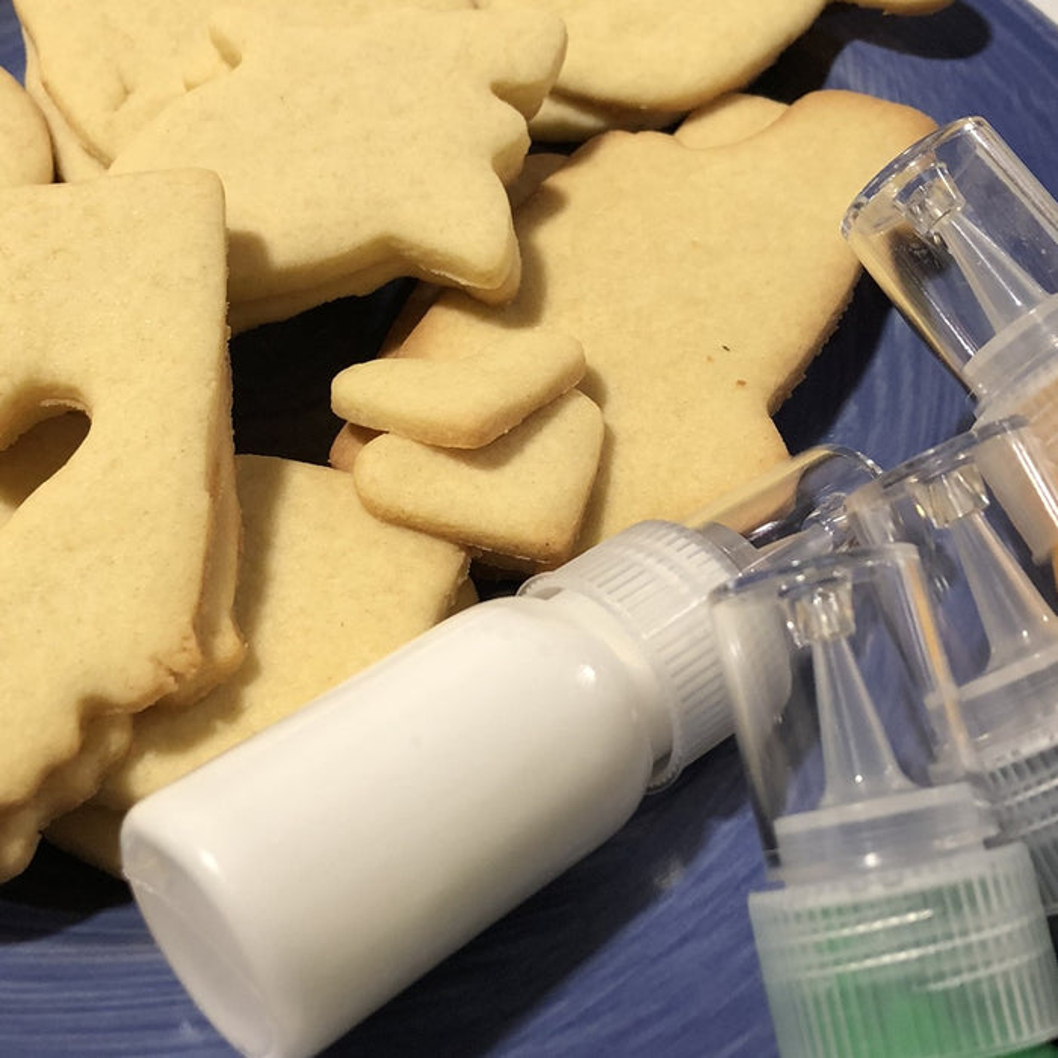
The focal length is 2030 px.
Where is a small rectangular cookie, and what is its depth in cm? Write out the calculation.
Pixel: (461, 390)
Edges: (334, 411), (582, 369)
Size in the image = sqrt((582 - 334)^2 + (411 - 369)^2) = 252 px
Physical size ≈ 3.2 cm
Depth = focal length * physical size / size in the image = 2030 * 3.2 / 252 = 25.8 cm
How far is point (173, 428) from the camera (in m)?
0.249
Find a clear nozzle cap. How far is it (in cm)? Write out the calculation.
Pixel: (844, 714)
Edges: (810, 559), (877, 868)
Size in the image = sqrt((877 - 810)^2 + (868 - 559)^2) = 316 px
Physical size ≈ 3.6 cm
Depth = focal length * physical size / size in the image = 2030 * 3.6 / 316 = 23.1 cm
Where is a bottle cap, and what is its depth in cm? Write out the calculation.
Pixel: (696, 567)
Edges: (644, 649), (835, 446)
Size in the image = sqrt((835 - 644)^2 + (649 - 446)^2) = 279 px
Physical size ≈ 3.4 cm
Depth = focal length * physical size / size in the image = 2030 * 3.4 / 279 = 24.7 cm
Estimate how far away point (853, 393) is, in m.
0.292
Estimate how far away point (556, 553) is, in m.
0.259
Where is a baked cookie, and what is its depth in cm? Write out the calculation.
Pixel: (689, 292)
Edges: (358, 464), (857, 97)
Size in the image = sqrt((857 - 358)^2 + (464 - 97)^2) = 619 px
Physical size ≈ 8.7 cm
Depth = focal length * physical size / size in the image = 2030 * 8.7 / 619 = 28.5 cm
